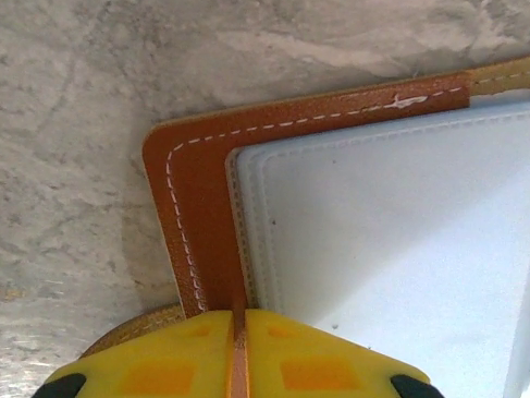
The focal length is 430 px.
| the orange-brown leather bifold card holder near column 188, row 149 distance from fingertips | 4.4 cm |
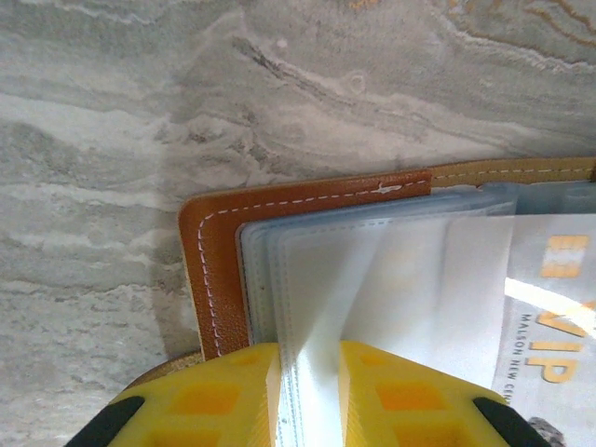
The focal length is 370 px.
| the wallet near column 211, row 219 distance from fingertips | 4.5 cm |
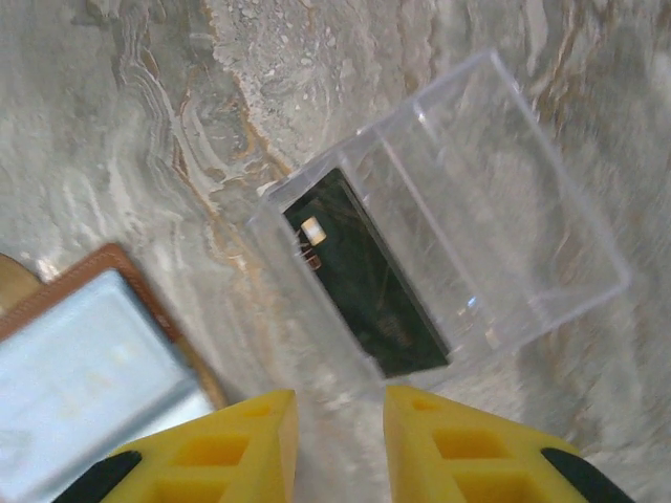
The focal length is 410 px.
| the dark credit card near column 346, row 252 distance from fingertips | 8.2 cm |
